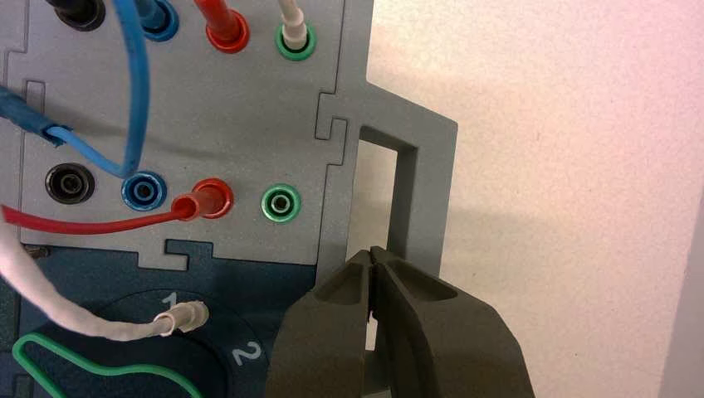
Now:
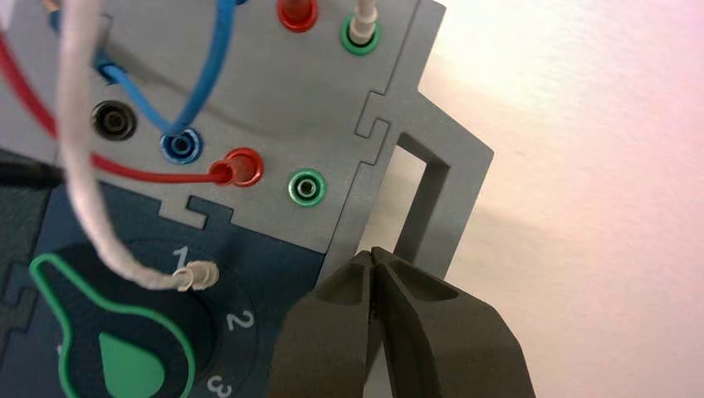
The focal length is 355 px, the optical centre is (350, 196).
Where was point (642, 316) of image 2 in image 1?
[480, 229]
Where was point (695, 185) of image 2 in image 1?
[487, 69]
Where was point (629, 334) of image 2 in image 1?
[472, 253]
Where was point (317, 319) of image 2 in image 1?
on the gripper
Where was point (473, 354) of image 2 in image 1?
on the gripper
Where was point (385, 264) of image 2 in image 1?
on the gripper
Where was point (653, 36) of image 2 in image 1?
out of view
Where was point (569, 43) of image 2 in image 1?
out of view
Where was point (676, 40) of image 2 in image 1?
out of view
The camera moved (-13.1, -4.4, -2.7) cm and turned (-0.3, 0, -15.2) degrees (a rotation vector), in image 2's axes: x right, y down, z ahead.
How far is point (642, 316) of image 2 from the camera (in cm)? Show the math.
In image 1: (480, 229)
Lens distortion: small
With the camera's turn undone = (480, 229) rotated by (0.3, 0, 15.2) degrees = (467, 260)
Disparity in x = 467 − 642 = -175 px
Pixels from centre = 467 − 350 = 117 px
Depth = (focal length × move right − pixels from centre × move ahead) / disparity = (355 × (-13.1) − 117 × (-2.7)) / (-175) = (-4650.5 − (-315.9)) / (-175) = -4334.6 / (-175) = 24.8 cm
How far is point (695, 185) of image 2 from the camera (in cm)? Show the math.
In image 1: (487, 69)
Lens distortion: small
With the camera's turn undone = (487, 69) rotated by (0.3, 0, 15.2) degrees = (516, 107)
Disparity in x = 516 − 695 = -179 px
Pixels from centre = 516 − 350 = 166 px
Depth = (focal length × move right − pixels from centre × move ahead) / disparity = (355 × (-13.1) − 166 × (-2.7)) / (-179) = (-4650.5 − (-448.2)) / (-179) = -4202.3 / (-179) = 23.5 cm
